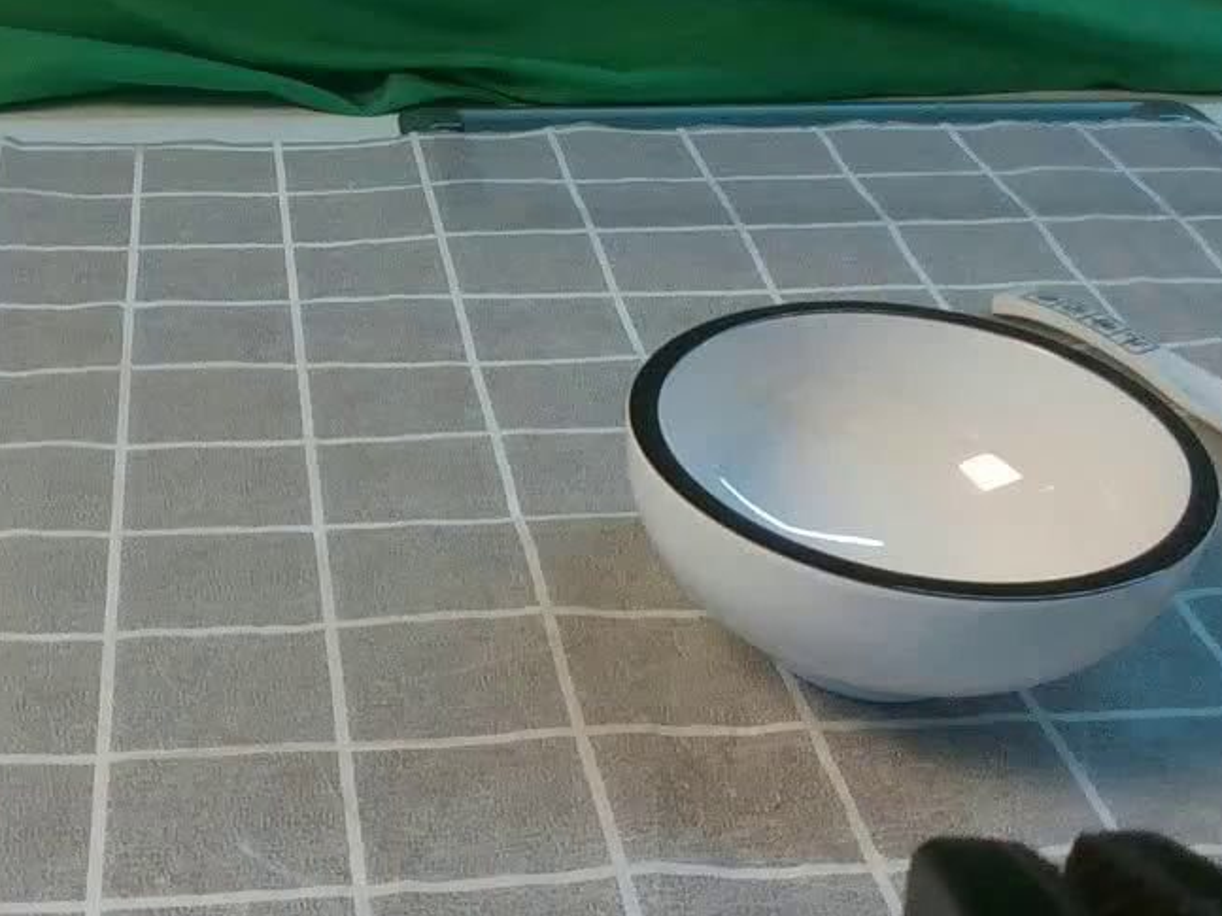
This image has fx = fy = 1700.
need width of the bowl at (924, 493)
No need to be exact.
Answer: The width across the bowl at (924, 493) works out to 11 centimetres.
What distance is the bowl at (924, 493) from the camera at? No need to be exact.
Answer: The bowl at (924, 493) sits 38 centimetres from the camera.
